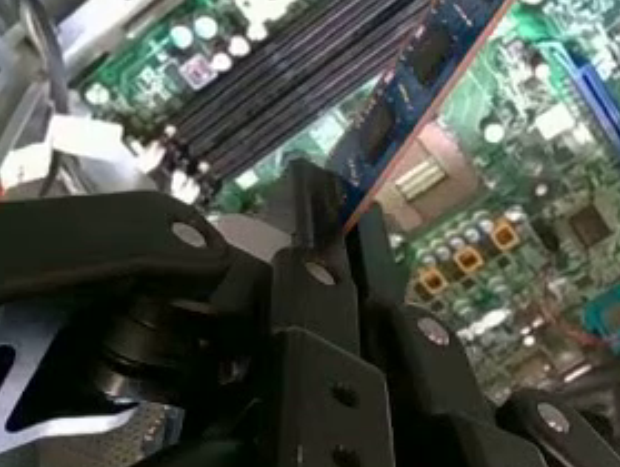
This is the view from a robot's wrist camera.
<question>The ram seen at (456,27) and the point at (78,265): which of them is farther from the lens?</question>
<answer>ram seen at (456,27)</answer>
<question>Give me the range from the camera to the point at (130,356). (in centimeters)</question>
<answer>10.4</answer>
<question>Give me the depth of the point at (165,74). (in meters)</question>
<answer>0.342</answer>
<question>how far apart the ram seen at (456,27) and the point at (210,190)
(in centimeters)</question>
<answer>22.9</answer>
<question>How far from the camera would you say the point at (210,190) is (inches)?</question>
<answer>14.1</answer>
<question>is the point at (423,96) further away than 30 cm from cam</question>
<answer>no</answer>
